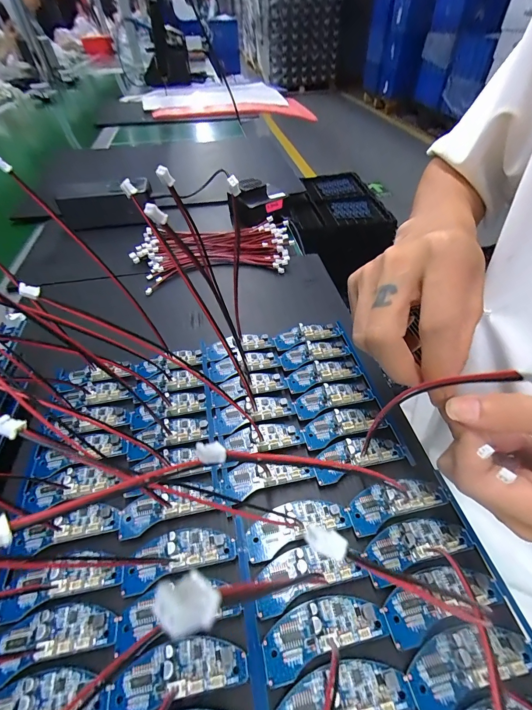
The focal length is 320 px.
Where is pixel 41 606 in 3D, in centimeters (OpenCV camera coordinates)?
(-12.1, 13.6, 17.4)

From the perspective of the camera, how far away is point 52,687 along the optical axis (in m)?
0.151

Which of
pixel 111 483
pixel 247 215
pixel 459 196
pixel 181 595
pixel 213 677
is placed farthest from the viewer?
pixel 247 215

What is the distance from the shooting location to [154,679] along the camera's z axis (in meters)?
0.151

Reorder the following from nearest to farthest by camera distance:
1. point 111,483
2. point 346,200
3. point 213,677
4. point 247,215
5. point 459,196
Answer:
point 213,677 → point 111,483 → point 459,196 → point 247,215 → point 346,200

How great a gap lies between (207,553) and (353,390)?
0.158 m

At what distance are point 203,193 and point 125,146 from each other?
1.409 ft

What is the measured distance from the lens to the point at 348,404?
258 mm

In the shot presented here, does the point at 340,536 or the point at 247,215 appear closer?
the point at 340,536

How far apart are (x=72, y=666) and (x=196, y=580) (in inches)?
2.60

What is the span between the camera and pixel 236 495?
21.1cm

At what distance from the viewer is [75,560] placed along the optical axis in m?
0.188

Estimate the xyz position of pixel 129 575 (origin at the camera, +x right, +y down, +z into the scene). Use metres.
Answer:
(-0.078, 0.126, 0.183)

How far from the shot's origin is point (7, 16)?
1.516m

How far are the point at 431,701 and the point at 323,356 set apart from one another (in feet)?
0.720

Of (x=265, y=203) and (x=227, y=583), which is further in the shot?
(x=265, y=203)

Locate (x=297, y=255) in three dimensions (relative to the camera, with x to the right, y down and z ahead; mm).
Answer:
(42, -132, 433)

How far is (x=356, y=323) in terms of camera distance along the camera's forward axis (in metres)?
0.200

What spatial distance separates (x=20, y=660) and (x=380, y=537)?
197mm

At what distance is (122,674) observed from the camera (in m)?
0.153

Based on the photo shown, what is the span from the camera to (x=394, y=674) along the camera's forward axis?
0.147 metres

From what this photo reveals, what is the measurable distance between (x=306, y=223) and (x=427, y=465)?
4.162 ft

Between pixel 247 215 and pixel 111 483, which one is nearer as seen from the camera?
pixel 111 483
